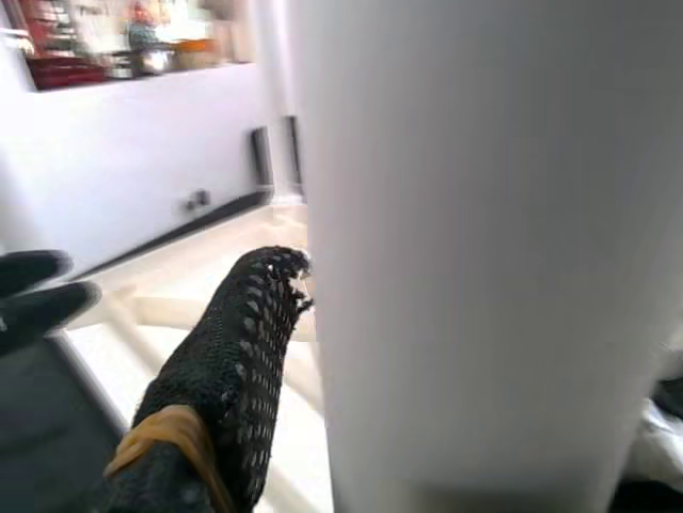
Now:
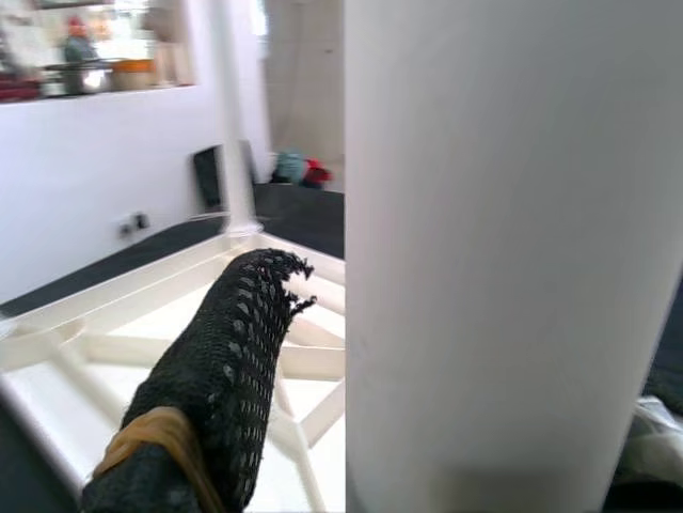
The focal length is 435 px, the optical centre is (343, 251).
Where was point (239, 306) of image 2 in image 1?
on the gripper
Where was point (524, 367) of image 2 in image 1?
out of view
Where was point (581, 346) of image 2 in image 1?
out of view
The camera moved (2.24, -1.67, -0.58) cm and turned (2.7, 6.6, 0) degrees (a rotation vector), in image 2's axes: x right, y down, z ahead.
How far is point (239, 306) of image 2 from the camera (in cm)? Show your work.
Same point in image 1: it moves with the camera, so can't triangulate
Depth ≈ 7.2 cm
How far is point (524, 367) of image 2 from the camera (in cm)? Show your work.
Same point in image 1: out of view, so can't triangulate
Depth ≈ 5.0 cm
